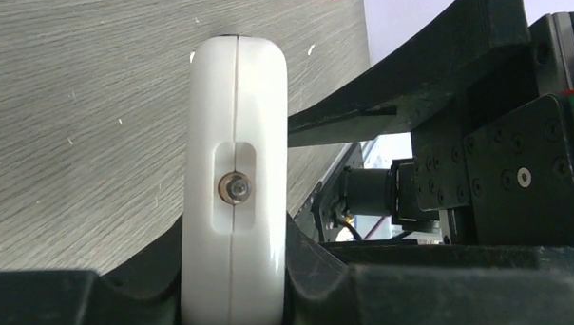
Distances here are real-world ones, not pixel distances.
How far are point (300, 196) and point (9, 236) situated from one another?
31.8cm

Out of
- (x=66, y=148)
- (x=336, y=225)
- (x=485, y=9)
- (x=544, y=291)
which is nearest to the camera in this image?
(x=544, y=291)

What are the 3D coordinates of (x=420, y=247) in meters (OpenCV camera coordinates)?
(0.042, 0.027, 0.138)

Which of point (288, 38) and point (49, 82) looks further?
point (288, 38)

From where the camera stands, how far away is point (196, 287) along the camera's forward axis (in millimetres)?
63

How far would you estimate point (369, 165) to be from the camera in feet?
2.185

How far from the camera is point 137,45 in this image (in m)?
0.231

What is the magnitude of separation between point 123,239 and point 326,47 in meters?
0.395

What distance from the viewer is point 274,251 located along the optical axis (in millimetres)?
65

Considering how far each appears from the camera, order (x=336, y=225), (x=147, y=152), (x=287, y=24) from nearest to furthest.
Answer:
(x=147, y=152) < (x=287, y=24) < (x=336, y=225)

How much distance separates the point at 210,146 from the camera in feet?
0.208

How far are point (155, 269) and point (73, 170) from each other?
0.456 feet

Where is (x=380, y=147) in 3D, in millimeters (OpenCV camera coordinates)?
(156, -25, 716)

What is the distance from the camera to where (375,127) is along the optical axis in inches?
7.13

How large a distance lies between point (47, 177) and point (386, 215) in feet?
1.410

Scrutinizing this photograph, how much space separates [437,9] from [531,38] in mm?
645

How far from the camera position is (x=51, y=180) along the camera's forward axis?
18.2cm

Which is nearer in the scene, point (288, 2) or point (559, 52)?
point (559, 52)

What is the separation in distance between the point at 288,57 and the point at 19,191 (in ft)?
1.021

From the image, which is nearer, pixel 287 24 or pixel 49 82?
pixel 49 82

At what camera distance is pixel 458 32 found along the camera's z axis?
126 millimetres

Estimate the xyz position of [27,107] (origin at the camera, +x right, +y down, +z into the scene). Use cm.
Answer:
(-11.6, -2.4, 17.0)

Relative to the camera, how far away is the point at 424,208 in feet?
0.634
